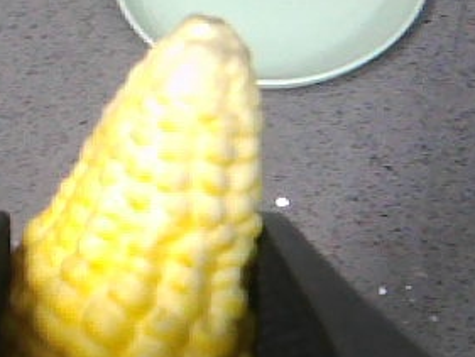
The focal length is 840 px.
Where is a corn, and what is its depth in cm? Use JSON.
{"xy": [127, 327], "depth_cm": 9.8}
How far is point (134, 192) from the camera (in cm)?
10.2
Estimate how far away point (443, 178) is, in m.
0.457
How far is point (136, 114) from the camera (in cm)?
10.6
